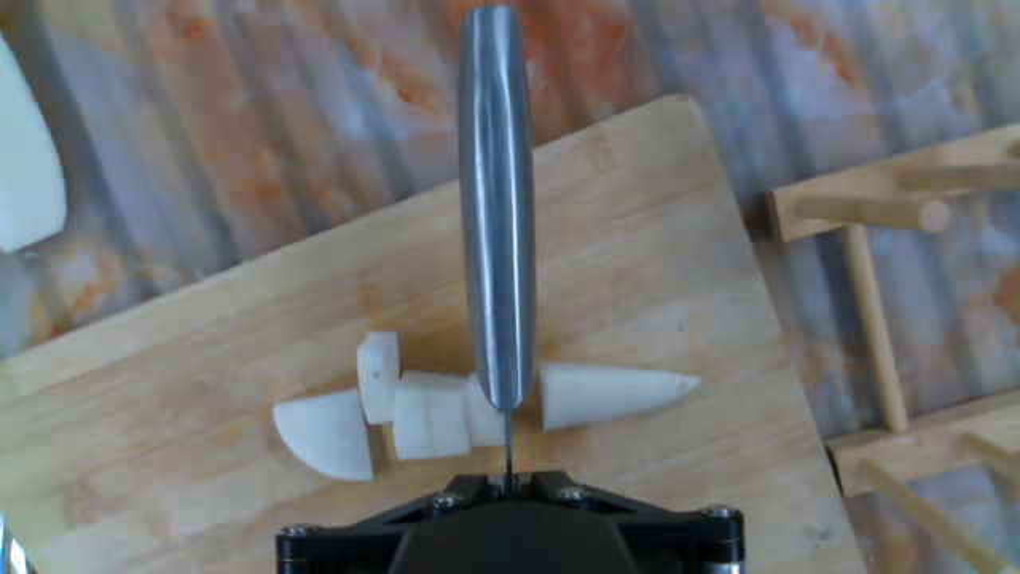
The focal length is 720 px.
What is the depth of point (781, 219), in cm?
29.4
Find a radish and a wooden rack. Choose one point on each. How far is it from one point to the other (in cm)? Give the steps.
Radish: at (593, 393), depth ≈ 29.0 cm
Wooden rack: at (904, 204), depth ≈ 21.3 cm
Gap across the image ≈ 10.6 cm
Depth gap = 29.0 - 21.3 = 7.7 cm
Total distance = √(gap across the image² + depth gap²) = √(10.6² + 7.7²) = 13.1 cm
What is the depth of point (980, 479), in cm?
32.2
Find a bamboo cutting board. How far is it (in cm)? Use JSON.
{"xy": [153, 479], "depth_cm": 31.1}
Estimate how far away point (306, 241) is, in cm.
29.6
